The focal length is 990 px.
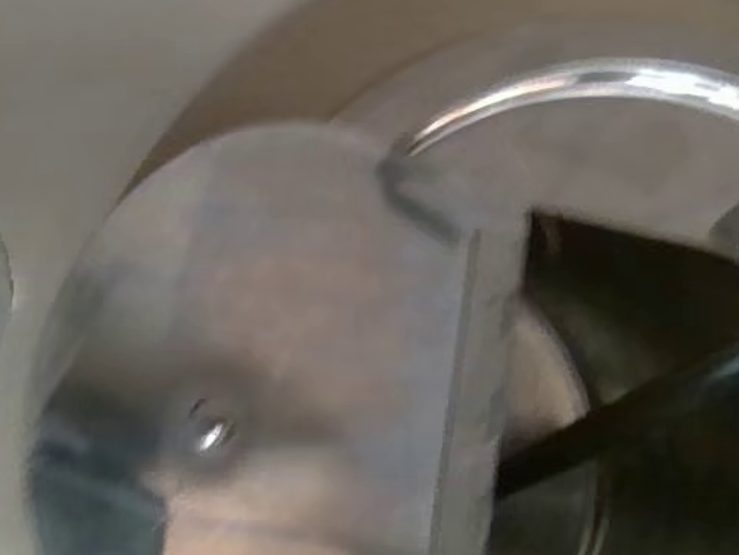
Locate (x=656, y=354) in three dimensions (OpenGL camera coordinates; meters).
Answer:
(0.074, -0.020, -0.262)

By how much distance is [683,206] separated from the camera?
10.45 inches

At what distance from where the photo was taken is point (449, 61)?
0.810ft

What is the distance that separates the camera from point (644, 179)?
0.263 metres

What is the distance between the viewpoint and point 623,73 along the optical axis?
0.851 ft

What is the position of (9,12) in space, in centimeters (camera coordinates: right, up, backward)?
(-8.8, 6.4, -23.4)

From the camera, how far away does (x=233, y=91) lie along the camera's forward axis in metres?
0.245

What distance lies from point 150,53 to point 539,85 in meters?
0.098

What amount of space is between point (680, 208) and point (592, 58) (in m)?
0.046

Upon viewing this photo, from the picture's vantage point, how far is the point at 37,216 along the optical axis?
0.232 metres

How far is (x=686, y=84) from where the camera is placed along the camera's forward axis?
26.6 centimetres

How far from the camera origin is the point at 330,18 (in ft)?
0.822

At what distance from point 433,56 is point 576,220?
54 mm

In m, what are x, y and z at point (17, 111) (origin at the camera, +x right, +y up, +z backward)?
(-0.086, 0.040, -0.234)

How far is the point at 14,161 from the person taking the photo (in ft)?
0.763

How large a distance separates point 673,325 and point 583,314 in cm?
2.3

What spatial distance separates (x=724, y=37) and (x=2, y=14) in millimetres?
187
